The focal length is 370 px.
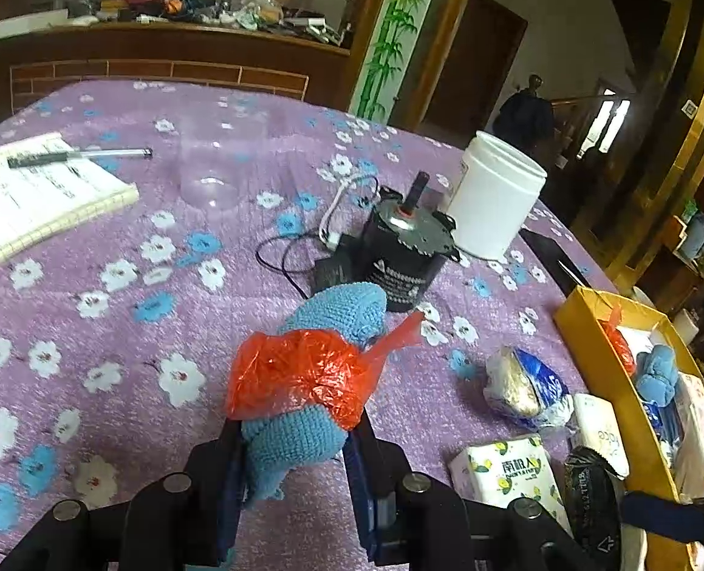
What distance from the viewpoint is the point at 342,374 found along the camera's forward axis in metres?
0.100

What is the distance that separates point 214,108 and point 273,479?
47.1cm

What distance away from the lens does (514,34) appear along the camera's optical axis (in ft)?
12.487

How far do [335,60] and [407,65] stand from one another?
326 mm

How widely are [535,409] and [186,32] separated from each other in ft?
3.620

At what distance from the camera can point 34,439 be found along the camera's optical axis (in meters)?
0.103

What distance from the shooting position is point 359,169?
41.1 centimetres

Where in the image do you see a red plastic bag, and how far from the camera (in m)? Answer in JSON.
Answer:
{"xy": [295, 372], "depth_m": 0.098}

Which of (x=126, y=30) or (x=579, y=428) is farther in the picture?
(x=126, y=30)

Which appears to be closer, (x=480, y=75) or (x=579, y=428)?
(x=579, y=428)

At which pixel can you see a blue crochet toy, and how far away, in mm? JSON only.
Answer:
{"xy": [344, 311], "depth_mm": 116}

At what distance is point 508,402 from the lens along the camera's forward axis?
0.176 m

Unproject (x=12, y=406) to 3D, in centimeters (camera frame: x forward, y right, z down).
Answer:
(10.7, -14.7, 5.1)

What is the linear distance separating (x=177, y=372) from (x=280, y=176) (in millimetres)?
229

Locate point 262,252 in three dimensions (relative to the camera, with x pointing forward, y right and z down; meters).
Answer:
(0.244, -0.059, -0.022)

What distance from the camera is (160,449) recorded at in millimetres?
127

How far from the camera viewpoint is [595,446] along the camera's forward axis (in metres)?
0.192

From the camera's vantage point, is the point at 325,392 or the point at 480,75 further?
the point at 480,75

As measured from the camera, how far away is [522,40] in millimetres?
3827
